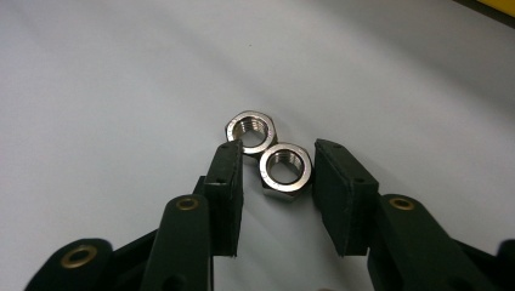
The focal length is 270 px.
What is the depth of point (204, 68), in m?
0.14
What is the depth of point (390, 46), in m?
0.14
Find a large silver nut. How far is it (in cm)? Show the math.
Location: (284, 153)
Opposite edges: (260, 172), (311, 172)
Apparent size = 311 - 260 = 51 px
Physical size ≈ 1.8 cm
Distance = focal length · physical size / apparent size = 270 · 1.8 / 51 = 9.5 cm
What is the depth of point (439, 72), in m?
0.13
